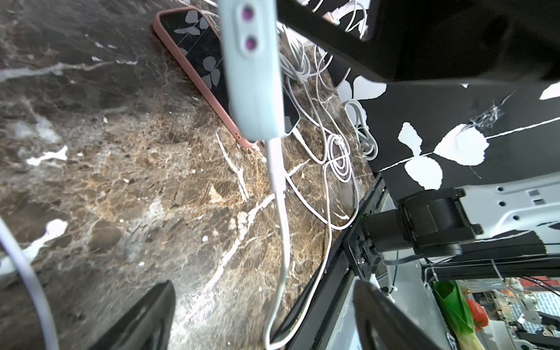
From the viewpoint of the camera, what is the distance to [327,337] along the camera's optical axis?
250 mm

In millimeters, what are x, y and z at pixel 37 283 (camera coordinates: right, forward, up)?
(-114, 95, -48)

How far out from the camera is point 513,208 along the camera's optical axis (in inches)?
11.50

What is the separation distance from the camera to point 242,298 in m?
0.182

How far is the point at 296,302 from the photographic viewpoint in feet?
0.763

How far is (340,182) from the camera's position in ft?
1.407

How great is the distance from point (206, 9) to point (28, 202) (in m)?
0.271

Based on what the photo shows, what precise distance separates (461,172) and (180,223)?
70.2 centimetres

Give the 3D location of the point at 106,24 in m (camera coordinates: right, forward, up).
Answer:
(-0.136, 0.157, 0.111)

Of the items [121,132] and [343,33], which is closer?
[343,33]

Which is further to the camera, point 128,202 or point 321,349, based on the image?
point 321,349

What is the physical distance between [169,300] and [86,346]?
0.196 ft

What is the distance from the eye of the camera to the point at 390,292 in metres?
0.427

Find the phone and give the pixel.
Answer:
(249, 62)

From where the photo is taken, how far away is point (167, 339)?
0.291 feet

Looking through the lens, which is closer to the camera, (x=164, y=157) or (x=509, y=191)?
(x=164, y=157)

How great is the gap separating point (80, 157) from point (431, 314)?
0.769 metres

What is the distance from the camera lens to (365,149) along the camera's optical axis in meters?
0.647
